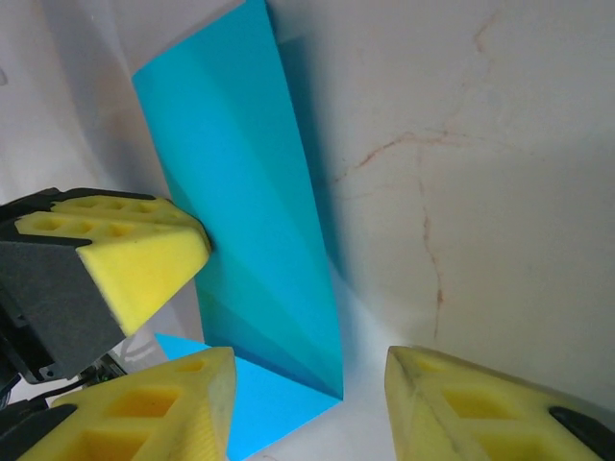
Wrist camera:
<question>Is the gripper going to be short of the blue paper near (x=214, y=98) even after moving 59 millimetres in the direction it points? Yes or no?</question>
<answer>No.</answer>
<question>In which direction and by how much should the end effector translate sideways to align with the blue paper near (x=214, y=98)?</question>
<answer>It comes to 28 millimetres to the left.</answer>
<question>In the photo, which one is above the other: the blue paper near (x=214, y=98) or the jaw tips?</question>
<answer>In the photo, the blue paper near (x=214, y=98) is above the jaw tips.</answer>
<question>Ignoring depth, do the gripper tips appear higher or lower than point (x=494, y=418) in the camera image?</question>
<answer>In the camera image, the gripper tips appear higher than point (x=494, y=418).</answer>
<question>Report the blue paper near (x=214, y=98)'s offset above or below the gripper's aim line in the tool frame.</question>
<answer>It's 58 millimetres up in the gripper's frame.</answer>
